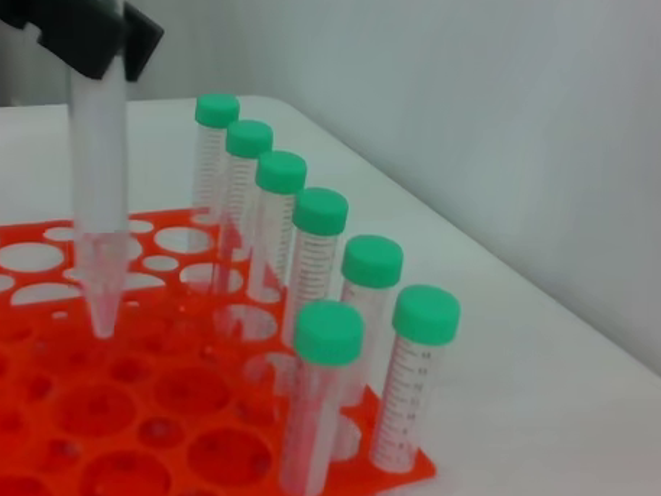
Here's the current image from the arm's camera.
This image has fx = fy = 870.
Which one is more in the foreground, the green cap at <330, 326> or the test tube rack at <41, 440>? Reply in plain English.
Between the test tube rack at <41, 440> and the green cap at <330, 326>, the nearer to the camera turns out to be the green cap.
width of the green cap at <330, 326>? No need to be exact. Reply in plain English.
The breadth of the green cap at <330, 326> is about 2 centimetres.
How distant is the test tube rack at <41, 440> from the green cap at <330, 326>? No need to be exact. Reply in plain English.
In the real scene, the green cap at <330, 326> and the test tube rack at <41, 440> are separated by 11 centimetres, point to point.
